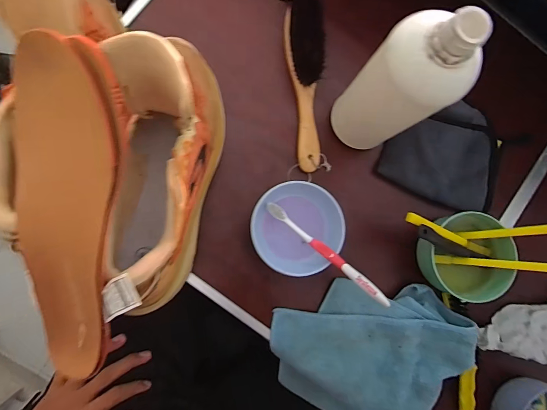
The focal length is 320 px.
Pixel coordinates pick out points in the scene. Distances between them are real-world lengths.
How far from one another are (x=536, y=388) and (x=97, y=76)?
24.88 inches

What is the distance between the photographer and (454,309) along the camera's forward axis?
43.4 cm

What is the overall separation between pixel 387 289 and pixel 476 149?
0.749 ft

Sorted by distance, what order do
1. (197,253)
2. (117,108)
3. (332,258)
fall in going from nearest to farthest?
(117,108) < (332,258) < (197,253)

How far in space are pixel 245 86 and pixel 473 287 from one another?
433 millimetres

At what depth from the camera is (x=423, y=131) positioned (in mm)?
433

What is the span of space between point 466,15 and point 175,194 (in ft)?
0.92

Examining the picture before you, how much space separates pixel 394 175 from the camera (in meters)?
0.46

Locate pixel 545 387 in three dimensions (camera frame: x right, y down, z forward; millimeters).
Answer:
(362, 244, 433)

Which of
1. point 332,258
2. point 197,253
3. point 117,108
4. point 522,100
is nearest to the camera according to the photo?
point 117,108

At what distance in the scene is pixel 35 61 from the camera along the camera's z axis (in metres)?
0.27

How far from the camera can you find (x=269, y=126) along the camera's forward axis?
45.9cm

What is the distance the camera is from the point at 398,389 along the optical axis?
15.88 inches

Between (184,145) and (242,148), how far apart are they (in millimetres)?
122

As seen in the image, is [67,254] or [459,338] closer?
[67,254]

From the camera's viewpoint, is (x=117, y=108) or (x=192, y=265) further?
(x=192, y=265)

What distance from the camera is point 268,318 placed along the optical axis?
42.4cm

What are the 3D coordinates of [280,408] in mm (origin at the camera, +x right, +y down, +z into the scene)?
(12, 329, 525)

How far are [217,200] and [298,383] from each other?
0.897 ft

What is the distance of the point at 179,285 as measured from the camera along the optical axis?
38.7 centimetres

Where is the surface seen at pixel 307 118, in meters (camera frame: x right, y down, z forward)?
(0.047, -0.119, 0.446)

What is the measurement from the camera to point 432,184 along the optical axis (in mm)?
444
